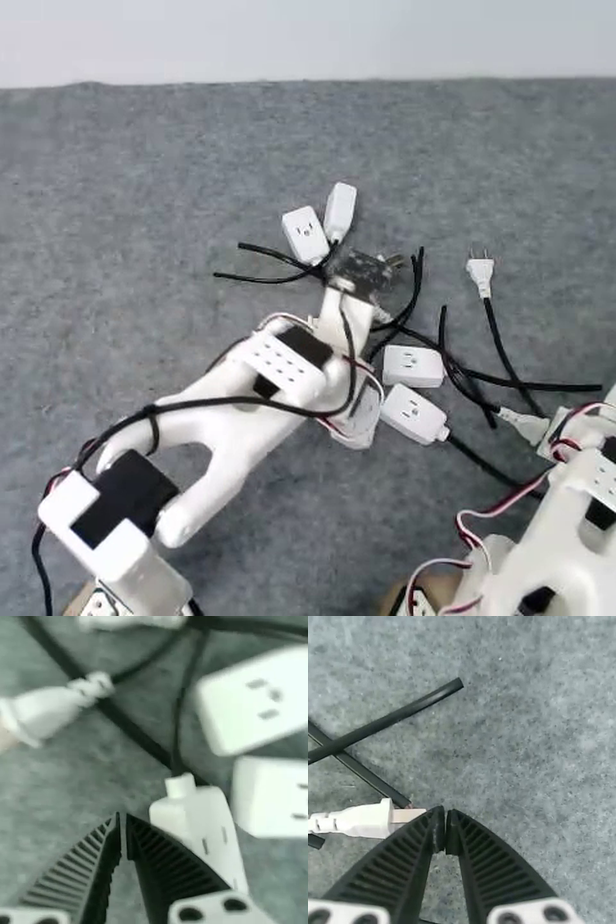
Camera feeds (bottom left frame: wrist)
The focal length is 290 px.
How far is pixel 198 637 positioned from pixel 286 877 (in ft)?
0.387

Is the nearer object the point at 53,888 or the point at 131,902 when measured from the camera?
the point at 53,888

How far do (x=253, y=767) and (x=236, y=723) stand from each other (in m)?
0.020

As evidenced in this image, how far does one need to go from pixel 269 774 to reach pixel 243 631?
60mm

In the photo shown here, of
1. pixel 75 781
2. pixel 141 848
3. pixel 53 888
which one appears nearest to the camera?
pixel 53 888

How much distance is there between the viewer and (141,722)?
0.122 meters

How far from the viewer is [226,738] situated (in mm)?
106

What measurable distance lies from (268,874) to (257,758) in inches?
2.45

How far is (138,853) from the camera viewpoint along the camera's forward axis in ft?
0.337

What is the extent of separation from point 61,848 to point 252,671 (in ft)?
0.348

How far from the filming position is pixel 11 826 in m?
0.123

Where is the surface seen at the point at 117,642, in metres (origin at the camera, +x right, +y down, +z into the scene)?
(-0.014, -0.051, 0.116)

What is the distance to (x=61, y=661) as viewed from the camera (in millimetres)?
112

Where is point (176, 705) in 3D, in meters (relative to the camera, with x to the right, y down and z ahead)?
(0.010, -0.027, 0.122)

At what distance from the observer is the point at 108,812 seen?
12.7 cm

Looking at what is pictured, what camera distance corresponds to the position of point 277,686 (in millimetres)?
107

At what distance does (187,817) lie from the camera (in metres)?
0.109

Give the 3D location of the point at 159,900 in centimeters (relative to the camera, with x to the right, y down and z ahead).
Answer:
(0.2, 3.6, 8.1)

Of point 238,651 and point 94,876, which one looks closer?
point 94,876

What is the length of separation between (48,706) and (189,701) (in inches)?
2.23

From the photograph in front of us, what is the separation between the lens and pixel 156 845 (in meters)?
0.103

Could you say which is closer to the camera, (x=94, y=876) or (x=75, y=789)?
(x=94, y=876)

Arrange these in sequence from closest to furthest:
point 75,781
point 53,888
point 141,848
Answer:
point 53,888 < point 141,848 < point 75,781
